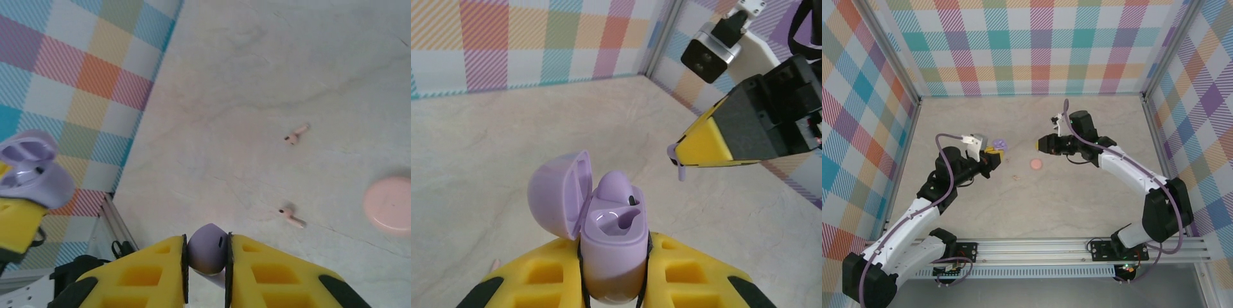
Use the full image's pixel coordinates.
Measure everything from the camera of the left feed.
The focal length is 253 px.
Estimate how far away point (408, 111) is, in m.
0.23
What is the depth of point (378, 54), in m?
0.26
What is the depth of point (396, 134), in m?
0.23
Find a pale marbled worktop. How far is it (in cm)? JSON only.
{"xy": [269, 77], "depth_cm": 35.8}
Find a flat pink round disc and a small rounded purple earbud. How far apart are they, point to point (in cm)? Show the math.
Flat pink round disc: at (389, 205), depth ≈ 20.6 cm
Small rounded purple earbud: at (207, 254), depth ≈ 8.0 cm
Gap in the image plane ≈ 15.3 cm
Depth gap = 20.6 − 8.0 = 12.6 cm
Distance = √(gap in the image plane² + depth gap²) = √(15.3² + 12.6²) = 19.8 cm
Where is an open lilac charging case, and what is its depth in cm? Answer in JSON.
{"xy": [32, 168], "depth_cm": 14.7}
